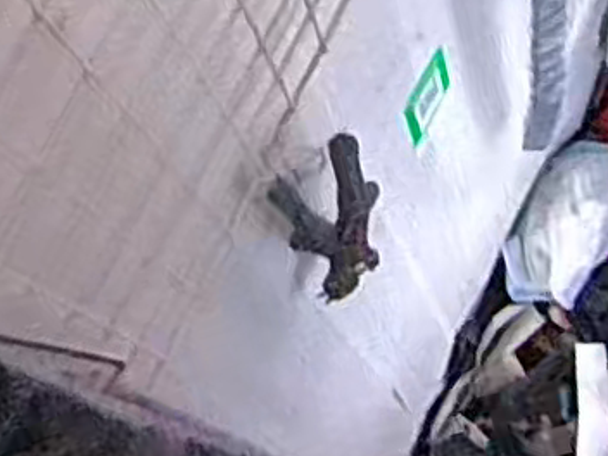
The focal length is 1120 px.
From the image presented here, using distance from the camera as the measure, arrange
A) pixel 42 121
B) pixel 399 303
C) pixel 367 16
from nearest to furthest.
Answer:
pixel 42 121, pixel 367 16, pixel 399 303

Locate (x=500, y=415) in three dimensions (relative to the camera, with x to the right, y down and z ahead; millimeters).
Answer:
(310, 300, 1760)

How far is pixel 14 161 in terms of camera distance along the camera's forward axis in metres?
0.492

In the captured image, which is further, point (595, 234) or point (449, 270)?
point (595, 234)

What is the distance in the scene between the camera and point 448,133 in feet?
4.191

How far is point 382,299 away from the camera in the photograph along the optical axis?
4.278 ft

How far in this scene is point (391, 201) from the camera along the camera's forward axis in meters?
1.181

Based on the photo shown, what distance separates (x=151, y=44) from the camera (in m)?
0.557

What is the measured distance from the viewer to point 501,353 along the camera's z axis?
179.2cm

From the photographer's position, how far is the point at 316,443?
1.261 metres

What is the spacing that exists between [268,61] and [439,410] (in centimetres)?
116.1

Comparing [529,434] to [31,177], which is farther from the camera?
[529,434]

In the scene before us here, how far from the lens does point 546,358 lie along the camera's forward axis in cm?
177.6

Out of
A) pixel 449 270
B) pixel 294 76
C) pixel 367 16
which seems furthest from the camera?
pixel 449 270

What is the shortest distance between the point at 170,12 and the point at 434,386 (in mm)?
1208

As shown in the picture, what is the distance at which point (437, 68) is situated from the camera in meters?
1.146

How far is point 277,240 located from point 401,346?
0.515 meters

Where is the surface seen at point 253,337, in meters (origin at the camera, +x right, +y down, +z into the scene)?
(-0.043, 0.096, 1.000)

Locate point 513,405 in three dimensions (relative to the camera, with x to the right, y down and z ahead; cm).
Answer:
(33.3, 28.4, 176.3)

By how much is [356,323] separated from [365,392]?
140mm

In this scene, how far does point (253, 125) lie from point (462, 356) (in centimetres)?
113.9

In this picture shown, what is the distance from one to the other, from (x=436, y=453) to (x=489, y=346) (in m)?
0.196

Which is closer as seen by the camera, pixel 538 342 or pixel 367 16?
pixel 367 16
